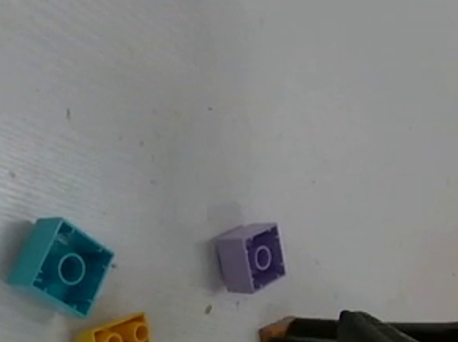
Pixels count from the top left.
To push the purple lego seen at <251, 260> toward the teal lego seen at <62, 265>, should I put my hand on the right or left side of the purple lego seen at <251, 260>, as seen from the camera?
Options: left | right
right

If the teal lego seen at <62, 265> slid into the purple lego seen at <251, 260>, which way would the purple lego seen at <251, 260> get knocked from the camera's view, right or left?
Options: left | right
right

